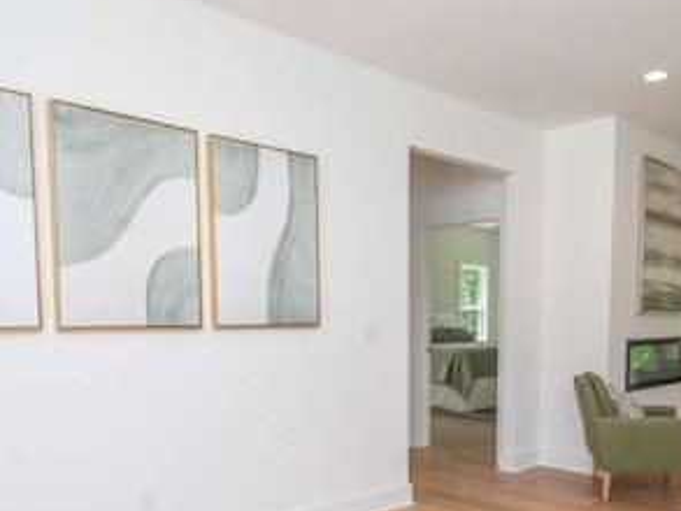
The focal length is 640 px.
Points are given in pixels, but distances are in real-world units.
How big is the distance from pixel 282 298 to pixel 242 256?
1.02ft

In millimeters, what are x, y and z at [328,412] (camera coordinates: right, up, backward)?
(-53, -943, -3772)

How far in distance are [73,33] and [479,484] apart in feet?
12.0

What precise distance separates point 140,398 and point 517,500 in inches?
99.9

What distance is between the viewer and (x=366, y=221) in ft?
13.2

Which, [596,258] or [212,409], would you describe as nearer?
[212,409]

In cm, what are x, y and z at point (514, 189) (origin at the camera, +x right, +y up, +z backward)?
(142, 52, -511)

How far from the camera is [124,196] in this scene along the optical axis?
10.4 ft

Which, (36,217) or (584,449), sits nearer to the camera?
(36,217)

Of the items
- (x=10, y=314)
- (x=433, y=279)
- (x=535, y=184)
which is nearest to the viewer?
(x=10, y=314)

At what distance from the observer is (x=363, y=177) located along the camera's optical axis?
403 cm

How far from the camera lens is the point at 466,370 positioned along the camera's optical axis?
7.52m

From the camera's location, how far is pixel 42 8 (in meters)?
3.06

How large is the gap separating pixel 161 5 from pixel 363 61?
118 cm

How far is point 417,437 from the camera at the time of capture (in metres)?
5.95

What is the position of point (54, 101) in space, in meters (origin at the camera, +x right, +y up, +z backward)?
(-1.15, 0.61, -3.03)

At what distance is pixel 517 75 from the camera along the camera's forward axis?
4090 mm

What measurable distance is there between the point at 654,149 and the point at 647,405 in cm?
218

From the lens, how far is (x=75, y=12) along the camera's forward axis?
3142mm

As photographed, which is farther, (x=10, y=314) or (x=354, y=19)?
(x=354, y=19)

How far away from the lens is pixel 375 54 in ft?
12.9

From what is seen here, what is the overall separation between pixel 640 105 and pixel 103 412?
3.99 metres

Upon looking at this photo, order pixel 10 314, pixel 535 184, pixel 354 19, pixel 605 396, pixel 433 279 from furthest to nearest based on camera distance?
pixel 433 279 > pixel 535 184 > pixel 605 396 > pixel 354 19 > pixel 10 314
